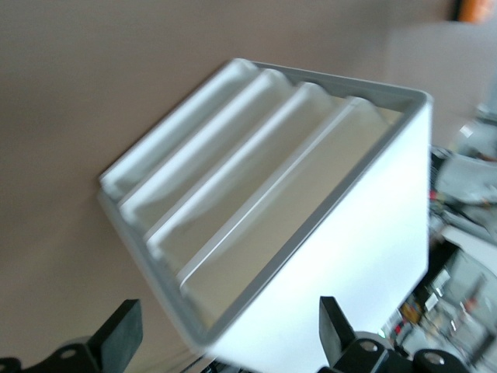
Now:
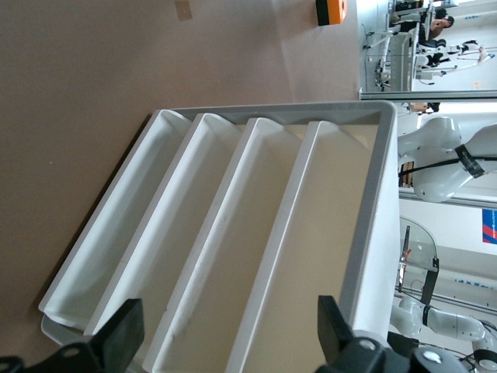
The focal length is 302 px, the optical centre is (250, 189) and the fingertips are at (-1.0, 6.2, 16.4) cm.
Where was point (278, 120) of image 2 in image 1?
[326, 88]
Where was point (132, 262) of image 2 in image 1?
[166, 168]
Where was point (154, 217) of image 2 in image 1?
[195, 139]
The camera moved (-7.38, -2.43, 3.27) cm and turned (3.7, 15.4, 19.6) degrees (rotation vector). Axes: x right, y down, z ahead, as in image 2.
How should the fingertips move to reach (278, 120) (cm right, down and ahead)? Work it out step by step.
In image 1: (326, 88)
Lens distortion: small
Corrected for the turn = (326, 88) rotated by (-3.7, -15.4, -19.6) degrees = (211, 105)
Disparity in x = 211 - 278 = -67 px
Pixels from centre = 211 - 250 = -39 px
Depth = (focal length * move right - pixels from centre * move ahead) / disparity = (302 * (-7.38) - (-39) * 3.27) / (-67) = (-2228.76 - (-127.53)) / (-67) = -2101.23 / (-67) = 31.4 cm
Right of the camera = (x - centre x) * depth / focal length = (278 - 250) * 31.4 / 302 = 2.9 cm
Down from the camera = (y - centre y) * depth / focal length = (120 - 189) * 31.4 / 302 = -7.2 cm
From the fingertips = (right, down, depth) - fingertips = (2.9, -7.2, 31.4) - (-1.0, 6.2, 16.4) = (3.9, -13.4, 15.0) cm
Between the fingers? no
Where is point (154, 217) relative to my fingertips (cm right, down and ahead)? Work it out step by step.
In image 1: (195, 139)
Lens distortion: small
Corrected for the turn = (195, 139) rotated by (-3.7, -15.4, -19.6) degrees = (95, 193)
Disparity in x = 95 - 154 = -59 px
Pixels from centre = 95 - 250 = -155 px
Depth = (focal length * move right - pixels from centre * move ahead) / disparity = (302 * (-7.38) - (-155) * 3.27) / (-59) = (-2228.76 - (-506.85)) / (-59) = -1721.91 / (-59) = 29.2 cm
Right of the camera = (x - centre x) * depth / focal length = (154 - 250) * 29.2 / 302 = -9.3 cm
Down from the camera = (y - centre y) * depth / focal length = (217 - 189) * 29.2 / 302 = 2.7 cm
From the fingertips = (right, down, depth) - fingertips = (-9.3, 2.7, 29.2) - (-1.0, 6.2, 16.4) = (-8.3, -3.5, 12.8) cm
Between the fingers? no
